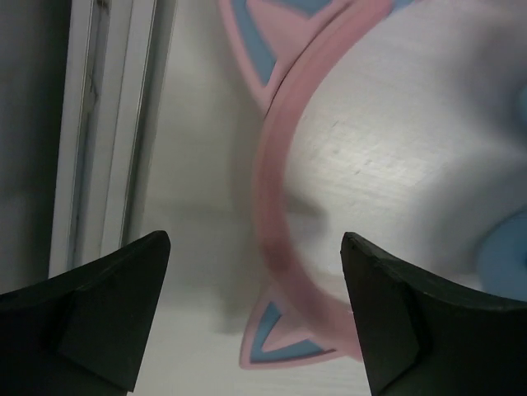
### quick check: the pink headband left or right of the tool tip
right

